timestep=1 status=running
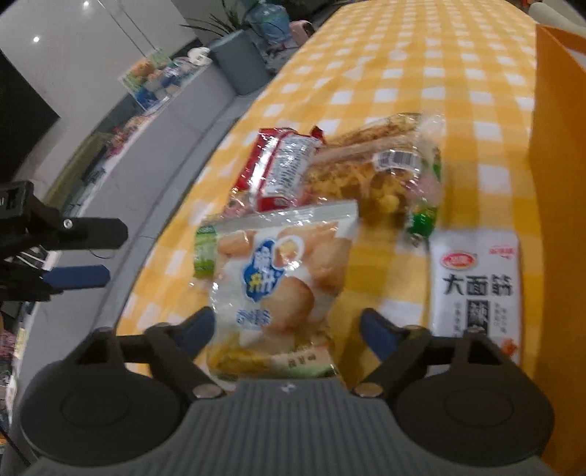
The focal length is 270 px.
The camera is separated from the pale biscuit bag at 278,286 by 12.5 centimeters.
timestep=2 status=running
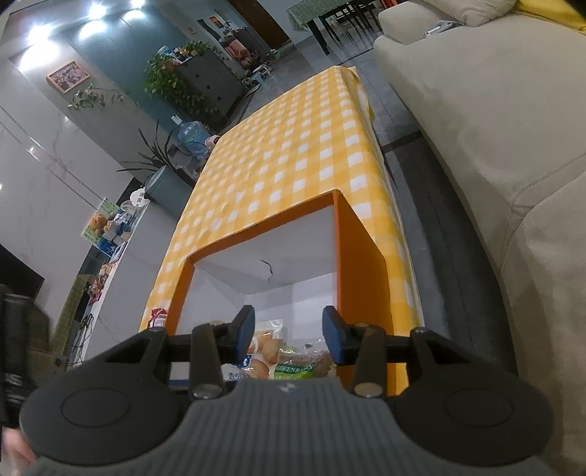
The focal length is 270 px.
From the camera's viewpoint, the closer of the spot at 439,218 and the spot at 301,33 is the spot at 439,218.
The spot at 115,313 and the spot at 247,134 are 128.7 centimeters apart.
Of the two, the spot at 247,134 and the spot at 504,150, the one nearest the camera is the spot at 504,150.
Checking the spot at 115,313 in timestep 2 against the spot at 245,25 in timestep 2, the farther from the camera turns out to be the spot at 245,25 in timestep 2.
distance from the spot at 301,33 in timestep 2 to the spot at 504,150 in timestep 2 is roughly 500.4 centimeters
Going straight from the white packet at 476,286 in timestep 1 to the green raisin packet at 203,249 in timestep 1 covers 18.7 centimeters.
